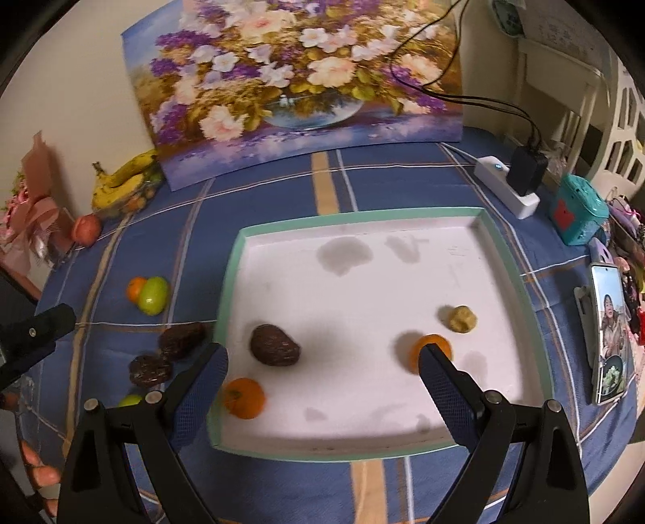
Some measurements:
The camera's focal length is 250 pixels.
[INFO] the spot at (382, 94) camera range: 32 centimetres
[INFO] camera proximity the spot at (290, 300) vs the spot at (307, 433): The spot at (307, 433)
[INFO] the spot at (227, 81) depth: 29 centimetres
